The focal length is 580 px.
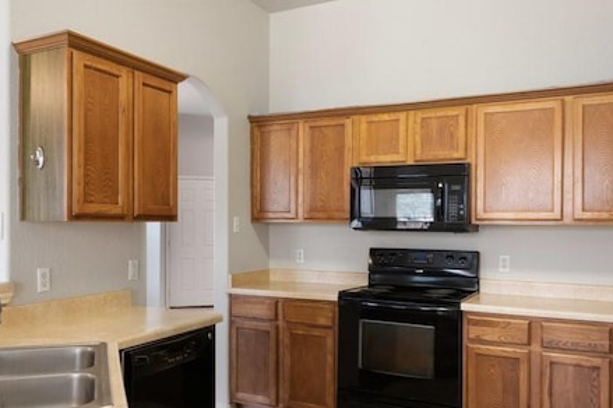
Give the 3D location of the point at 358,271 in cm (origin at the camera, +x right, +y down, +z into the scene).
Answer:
(38, 51, 433)

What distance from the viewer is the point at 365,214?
3.93 metres

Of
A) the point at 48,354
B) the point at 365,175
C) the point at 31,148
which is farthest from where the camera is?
the point at 365,175

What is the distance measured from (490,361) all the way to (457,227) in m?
0.83

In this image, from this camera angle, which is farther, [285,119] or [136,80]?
[285,119]

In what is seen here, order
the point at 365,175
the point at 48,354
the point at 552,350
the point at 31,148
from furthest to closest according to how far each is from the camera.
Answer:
1. the point at 365,175
2. the point at 552,350
3. the point at 31,148
4. the point at 48,354

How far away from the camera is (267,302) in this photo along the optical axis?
393cm

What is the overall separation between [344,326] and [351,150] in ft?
3.95

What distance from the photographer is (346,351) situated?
3613 millimetres

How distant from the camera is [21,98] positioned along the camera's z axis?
262cm

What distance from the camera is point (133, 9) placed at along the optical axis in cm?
333

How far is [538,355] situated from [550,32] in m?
2.04

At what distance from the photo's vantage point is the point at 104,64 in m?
2.66

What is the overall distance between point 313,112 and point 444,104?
916 millimetres

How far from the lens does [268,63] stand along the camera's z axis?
4.74 metres

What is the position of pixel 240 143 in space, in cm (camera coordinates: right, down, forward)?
(-49, -45, 429)

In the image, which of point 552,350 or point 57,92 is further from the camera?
point 552,350

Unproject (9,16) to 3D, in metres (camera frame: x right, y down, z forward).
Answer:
(-1.35, -0.85, 2.58)

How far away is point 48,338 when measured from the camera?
228 cm

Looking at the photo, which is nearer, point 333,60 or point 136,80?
point 136,80

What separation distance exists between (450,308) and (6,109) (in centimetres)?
254

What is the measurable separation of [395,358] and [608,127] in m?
1.75

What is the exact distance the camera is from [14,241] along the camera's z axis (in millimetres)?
2576
